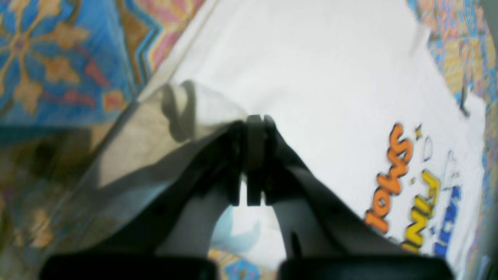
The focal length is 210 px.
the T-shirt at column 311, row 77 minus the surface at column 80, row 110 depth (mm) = 84
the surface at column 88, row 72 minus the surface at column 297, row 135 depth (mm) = -75
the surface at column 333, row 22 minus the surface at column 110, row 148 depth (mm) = 91
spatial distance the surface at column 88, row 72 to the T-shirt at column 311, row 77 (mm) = 170
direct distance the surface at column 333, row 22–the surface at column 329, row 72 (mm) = 52
